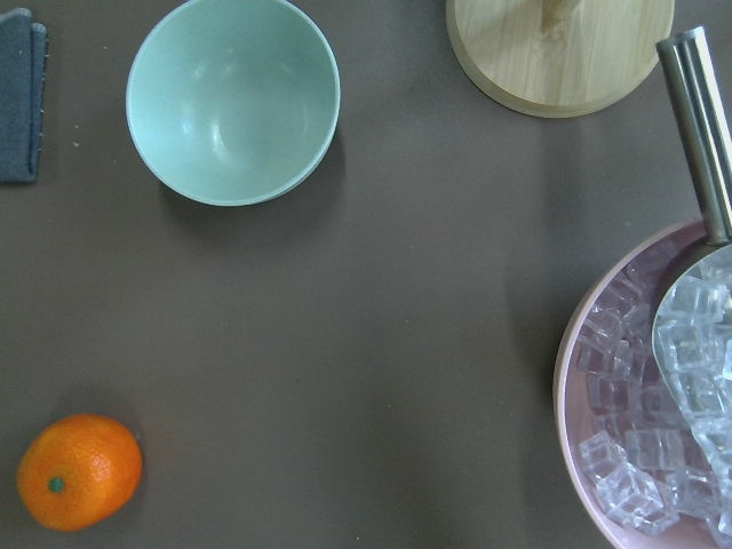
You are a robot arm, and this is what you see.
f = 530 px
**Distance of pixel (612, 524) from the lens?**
27.6 centimeters

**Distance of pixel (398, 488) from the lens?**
36.6 centimeters

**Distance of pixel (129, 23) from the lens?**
39.5 centimeters

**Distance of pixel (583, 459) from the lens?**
30.7 centimeters

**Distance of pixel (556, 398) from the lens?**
26.6 centimeters

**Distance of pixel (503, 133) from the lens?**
36.8 centimeters

